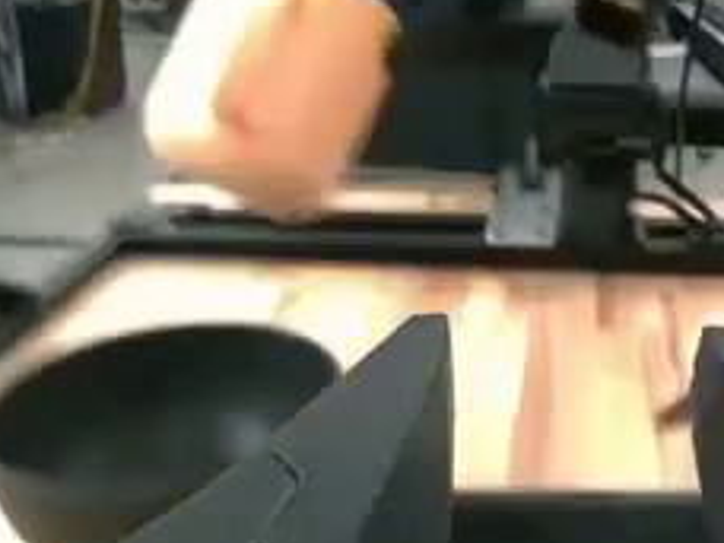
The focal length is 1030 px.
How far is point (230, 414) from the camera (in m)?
0.55
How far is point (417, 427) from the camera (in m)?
0.08
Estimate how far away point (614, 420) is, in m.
0.60
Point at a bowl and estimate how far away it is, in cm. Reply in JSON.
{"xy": [147, 433], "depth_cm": 53.3}
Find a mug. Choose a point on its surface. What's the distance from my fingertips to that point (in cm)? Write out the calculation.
Where the fingertips would meet: at (577, 363), depth: about 11.0 cm
Mug: at (271, 71), depth: about 39.7 cm
Forward = object depth - fingertip depth = 39.7 - 11.0 = 28.7 cm
Right of the fingertips: about -9.1 cm
Down from the fingertips: about -6.2 cm
Straight-line distance = sqrt(forward^2 + right^2 + down^2) = sqrt(28.7^2 + (-9.1)^2 + (-6.2)^2) = 30.7 cm
